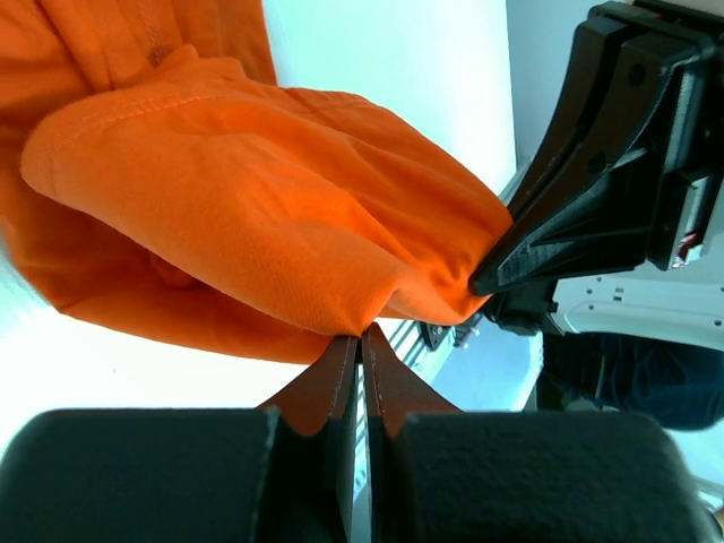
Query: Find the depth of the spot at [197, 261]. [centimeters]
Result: I'd estimate 14.9 centimeters.
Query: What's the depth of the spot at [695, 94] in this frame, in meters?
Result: 0.157 meters or so.
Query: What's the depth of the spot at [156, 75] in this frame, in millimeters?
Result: Close to 237 millimeters.
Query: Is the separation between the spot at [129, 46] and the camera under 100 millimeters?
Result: no
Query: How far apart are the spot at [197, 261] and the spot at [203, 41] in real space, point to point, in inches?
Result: Somewhere around 7.2 inches.
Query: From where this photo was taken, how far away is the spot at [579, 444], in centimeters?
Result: Looks like 3.2 centimeters.
